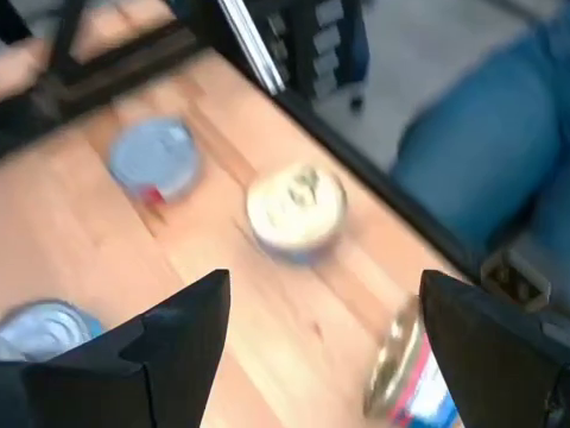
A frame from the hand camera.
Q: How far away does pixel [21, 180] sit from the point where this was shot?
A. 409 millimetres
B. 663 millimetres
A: A. 409 millimetres
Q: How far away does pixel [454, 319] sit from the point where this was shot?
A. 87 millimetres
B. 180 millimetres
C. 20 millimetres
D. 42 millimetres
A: A. 87 millimetres
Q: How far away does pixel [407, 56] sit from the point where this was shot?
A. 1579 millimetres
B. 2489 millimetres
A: A. 1579 millimetres
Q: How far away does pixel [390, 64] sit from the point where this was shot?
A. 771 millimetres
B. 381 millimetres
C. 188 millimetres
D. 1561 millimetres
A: D. 1561 millimetres
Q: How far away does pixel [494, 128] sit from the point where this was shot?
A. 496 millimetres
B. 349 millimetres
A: A. 496 millimetres
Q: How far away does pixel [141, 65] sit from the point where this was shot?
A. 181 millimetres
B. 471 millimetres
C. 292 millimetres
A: B. 471 millimetres
